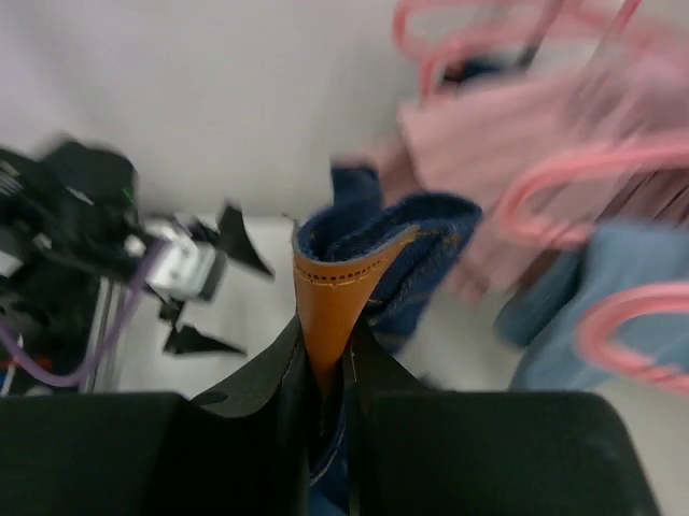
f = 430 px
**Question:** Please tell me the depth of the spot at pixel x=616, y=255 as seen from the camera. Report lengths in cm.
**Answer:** 31.6

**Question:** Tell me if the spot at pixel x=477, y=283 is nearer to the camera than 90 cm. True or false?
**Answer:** True

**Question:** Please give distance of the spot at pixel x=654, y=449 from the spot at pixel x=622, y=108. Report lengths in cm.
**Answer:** 50.4

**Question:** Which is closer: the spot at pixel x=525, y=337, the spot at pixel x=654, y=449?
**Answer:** spot at pixel x=525, y=337

